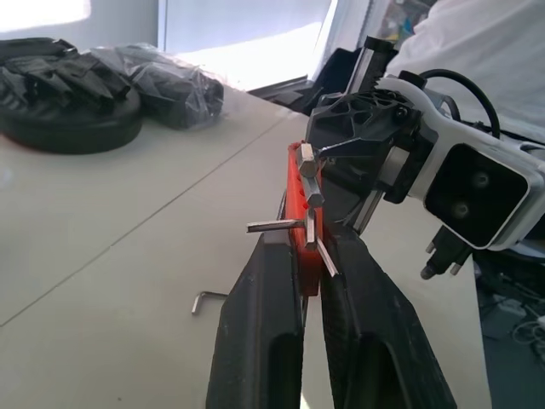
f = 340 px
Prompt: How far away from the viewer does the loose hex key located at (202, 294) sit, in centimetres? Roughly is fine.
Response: It's about 30 cm away.

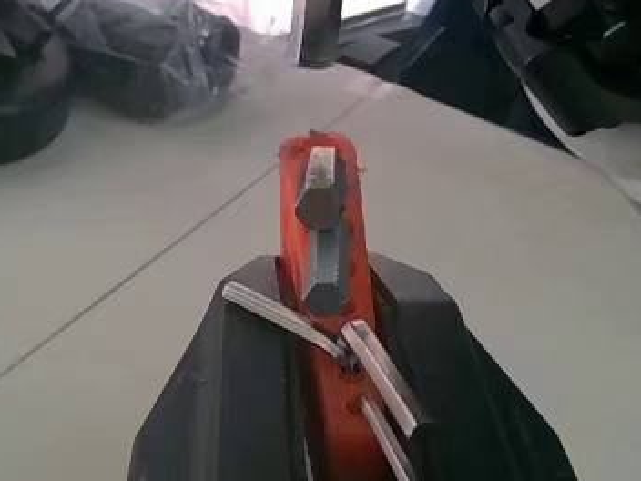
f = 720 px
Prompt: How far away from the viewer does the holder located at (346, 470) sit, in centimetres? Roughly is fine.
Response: It's about 7 cm away.

